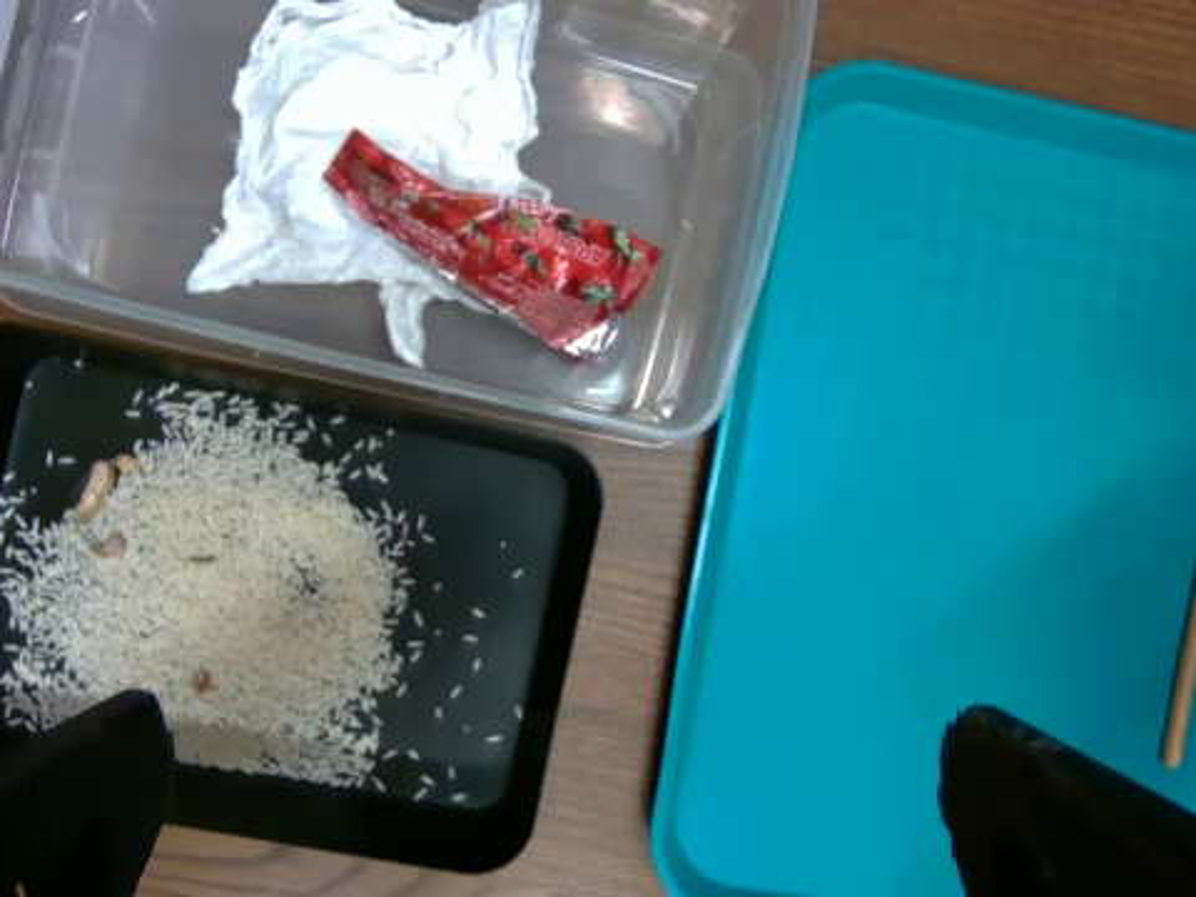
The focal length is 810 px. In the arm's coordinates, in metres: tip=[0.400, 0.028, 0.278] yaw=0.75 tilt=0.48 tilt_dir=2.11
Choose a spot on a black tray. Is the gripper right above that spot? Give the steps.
Black tray: pixel (504, 489)
Going straight down, the gripper lands at: (494, 531)
Error right in the image ~ 0.005 m
Error up in the image ~ 0.020 m
Image right, in the arm's axes = (cos(yaw), sin(yaw)) = (cos(0.75), sin(0.75)) = (0.732, 0.682)
Image up, in the arm's axes = (-sin(yaw), cos(yaw)) = (-0.682, 0.732)
Move = error right * image right + error up * image up = 0.005 * (0.732, 0.682) + 0.020 * (-0.682, 0.732) = (-0.010, 0.018) m
Goal = tip + move = (0.400, 0.028) + (-0.010, 0.018) = (0.390, 0.046) m
Distance to move = sqrt((-0.010)**2 + 0.018**2) = 0.021 m
Lined up (within 0.02 m)? 0.021 >= 0.02, so no
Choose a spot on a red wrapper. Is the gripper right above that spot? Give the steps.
Red wrapper: pixel (554, 265)
Going straight down, the gripper lands at: (494, 531)
Error right in the image ~ 0.024 m
Error up in the image ~ 0.115 m
Image right, in the arm's axes = (cos(yaw), sin(yaw)) = (cos(0.75), sin(0.75)) = (0.732, 0.682)
Image up, in the arm's axes = (-sin(yaw), cos(yaw)) = (-0.682, 0.732)
Move = error right * image right + error up * image up = 0.024 * (0.732, 0.682) + 0.115 * (-0.682, 0.732) = (-0.061, 0.101) m
Goal = tip + move = (0.400, 0.028) + (-0.061, 0.101) = (0.339, 0.129) m
Distance to move = sqrt((-0.061)**2 + 0.101**2) = 0.118 m
Lined up (within 0.02 m)? 0.118 >= 0.02, so no
